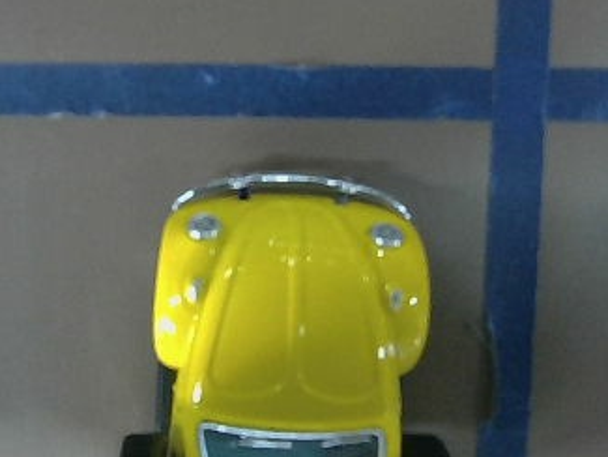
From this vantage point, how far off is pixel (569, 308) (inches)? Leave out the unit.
6.9
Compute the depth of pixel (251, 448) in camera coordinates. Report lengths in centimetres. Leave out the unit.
13.5
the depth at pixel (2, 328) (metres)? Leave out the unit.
0.166
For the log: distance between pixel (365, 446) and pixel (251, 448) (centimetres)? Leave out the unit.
1.8
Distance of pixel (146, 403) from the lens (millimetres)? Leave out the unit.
172
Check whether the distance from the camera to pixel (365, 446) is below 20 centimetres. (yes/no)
Yes
